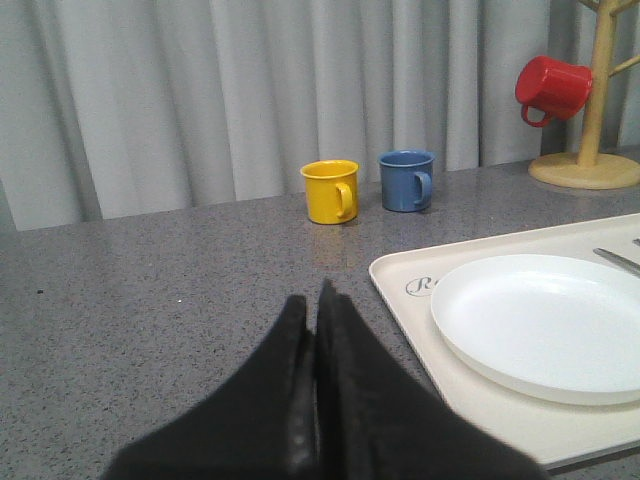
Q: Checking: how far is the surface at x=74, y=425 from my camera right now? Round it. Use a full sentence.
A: Relative to the camera, the surface at x=74, y=425 sits at a depth of 0.35 m.
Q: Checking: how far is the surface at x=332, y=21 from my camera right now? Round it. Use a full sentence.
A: Relative to the camera, the surface at x=332, y=21 sits at a depth of 0.70 m.
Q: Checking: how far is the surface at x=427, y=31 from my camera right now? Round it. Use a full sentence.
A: Relative to the camera, the surface at x=427, y=31 sits at a depth of 0.74 m.
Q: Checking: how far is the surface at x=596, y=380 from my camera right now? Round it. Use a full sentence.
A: Relative to the camera, the surface at x=596, y=380 sits at a depth of 0.34 m.
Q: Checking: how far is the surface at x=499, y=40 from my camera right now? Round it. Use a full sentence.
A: Relative to the camera, the surface at x=499, y=40 sits at a depth of 0.77 m.
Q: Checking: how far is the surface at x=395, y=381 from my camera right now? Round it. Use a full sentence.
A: Relative to the camera, the surface at x=395, y=381 sits at a depth of 0.08 m.
